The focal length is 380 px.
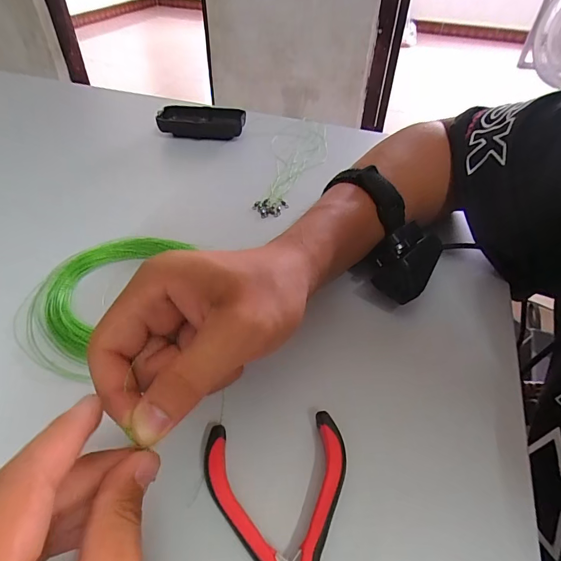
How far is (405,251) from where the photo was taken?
10.94 inches

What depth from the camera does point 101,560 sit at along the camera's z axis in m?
0.12

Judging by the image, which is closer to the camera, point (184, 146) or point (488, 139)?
point (488, 139)

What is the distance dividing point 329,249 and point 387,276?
0.07m

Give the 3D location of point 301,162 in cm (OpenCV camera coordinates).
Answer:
(2.5, -14.2, 45.9)

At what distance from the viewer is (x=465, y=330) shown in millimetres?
282

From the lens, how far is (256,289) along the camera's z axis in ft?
0.61

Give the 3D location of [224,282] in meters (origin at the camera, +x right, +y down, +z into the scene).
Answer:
(-0.027, 0.001, 0.186)

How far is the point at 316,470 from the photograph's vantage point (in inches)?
8.50

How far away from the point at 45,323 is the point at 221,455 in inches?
6.22

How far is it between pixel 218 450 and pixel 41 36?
8.075 feet

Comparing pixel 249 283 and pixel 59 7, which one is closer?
pixel 249 283

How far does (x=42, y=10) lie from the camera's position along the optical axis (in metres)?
1.74

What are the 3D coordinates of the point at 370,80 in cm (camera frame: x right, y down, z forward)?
(32.1, -71.6, 136.9)

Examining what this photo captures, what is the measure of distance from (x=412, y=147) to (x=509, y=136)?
0.07m

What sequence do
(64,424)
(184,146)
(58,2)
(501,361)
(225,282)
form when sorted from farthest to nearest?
(58,2), (184,146), (501,361), (225,282), (64,424)

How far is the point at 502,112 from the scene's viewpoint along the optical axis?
0.30 metres

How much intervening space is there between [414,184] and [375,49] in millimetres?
1307

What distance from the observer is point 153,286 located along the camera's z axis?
178 millimetres

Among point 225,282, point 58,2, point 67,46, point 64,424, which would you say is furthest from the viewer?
point 67,46

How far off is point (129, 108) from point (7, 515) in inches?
26.38

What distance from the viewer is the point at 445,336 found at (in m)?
0.28

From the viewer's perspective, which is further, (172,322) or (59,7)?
(59,7)
